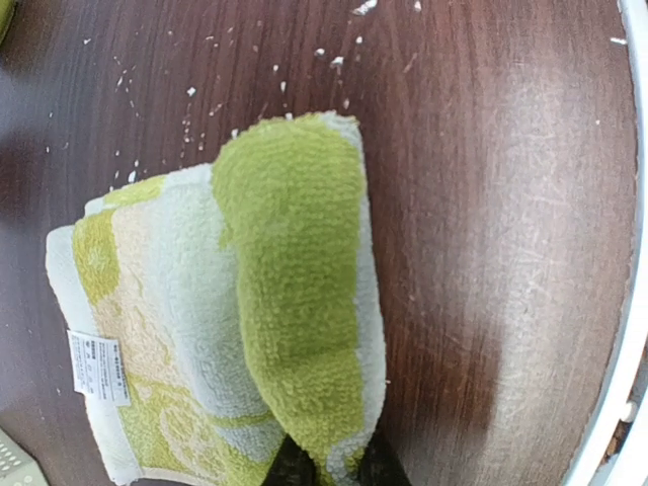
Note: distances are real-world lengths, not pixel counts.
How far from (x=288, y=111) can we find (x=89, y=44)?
14.1 centimetres

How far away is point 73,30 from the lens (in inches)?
5.32

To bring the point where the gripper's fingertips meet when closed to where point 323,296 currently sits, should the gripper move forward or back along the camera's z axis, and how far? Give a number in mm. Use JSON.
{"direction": "back", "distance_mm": 26}

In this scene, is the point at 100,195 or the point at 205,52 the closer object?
the point at 205,52

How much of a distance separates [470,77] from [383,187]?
0.043 metres

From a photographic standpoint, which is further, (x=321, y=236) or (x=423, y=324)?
(x=423, y=324)

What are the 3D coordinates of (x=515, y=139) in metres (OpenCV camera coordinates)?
(0.052, -0.033, 0.084)

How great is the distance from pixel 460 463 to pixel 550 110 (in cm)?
11.8

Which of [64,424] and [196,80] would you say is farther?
[64,424]

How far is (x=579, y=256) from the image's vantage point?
0.082 m

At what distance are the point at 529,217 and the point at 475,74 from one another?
45mm

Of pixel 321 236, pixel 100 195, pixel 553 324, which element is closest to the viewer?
pixel 321 236

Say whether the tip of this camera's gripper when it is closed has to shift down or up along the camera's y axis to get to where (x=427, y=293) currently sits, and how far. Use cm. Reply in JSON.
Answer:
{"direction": "up", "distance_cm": 4.1}

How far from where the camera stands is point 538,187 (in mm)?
84

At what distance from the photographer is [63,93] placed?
5.46 inches

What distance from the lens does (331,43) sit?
0.314 ft

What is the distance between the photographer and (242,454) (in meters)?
0.095

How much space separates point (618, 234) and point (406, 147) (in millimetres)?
71

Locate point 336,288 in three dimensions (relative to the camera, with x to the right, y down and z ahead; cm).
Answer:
(0.1, 0.7, 6.8)

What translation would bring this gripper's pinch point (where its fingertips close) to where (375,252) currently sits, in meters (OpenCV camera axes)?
(0.011, -0.053, 0.006)

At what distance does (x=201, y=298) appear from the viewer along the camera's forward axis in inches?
3.56

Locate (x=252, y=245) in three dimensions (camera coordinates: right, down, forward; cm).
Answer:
(-1.6, -0.2, 6.7)

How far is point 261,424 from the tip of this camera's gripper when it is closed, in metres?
0.023

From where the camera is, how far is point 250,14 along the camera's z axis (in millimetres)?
102

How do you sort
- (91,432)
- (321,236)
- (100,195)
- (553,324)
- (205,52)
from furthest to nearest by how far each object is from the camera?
(91,432) > (100,195) > (205,52) > (553,324) > (321,236)

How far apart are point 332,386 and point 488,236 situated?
59mm

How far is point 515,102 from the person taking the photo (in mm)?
83
